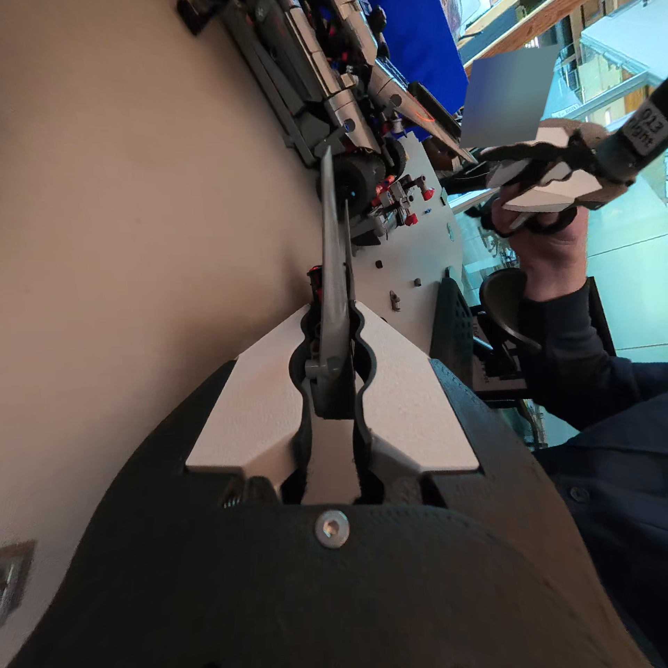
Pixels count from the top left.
Q: I need the actual distance from the spot at pixel (597, 36) to the spot at pixel (642, 506), not the on-screen one. (in cm) Round it.
A: 751 cm
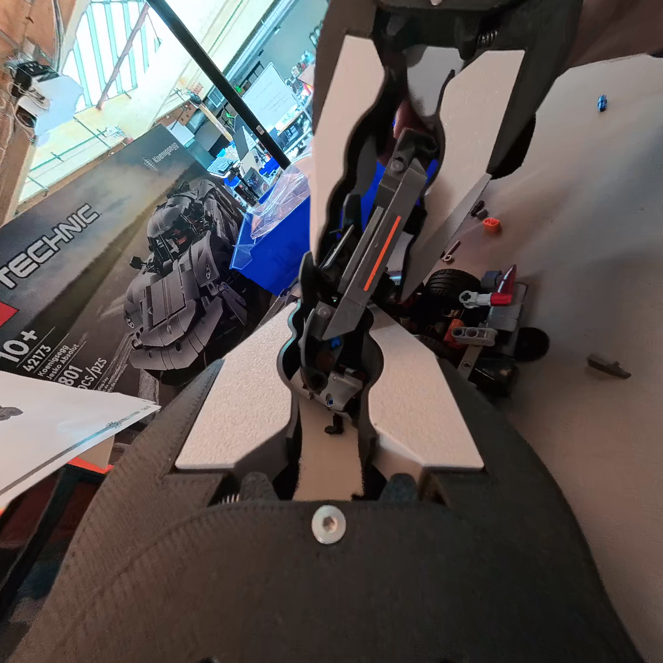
Q: I need the actual distance from the spot at pixel (193, 392) to the spot at pixel (275, 13), not the on-screen one. (in cm) Round it.
A: 671 cm
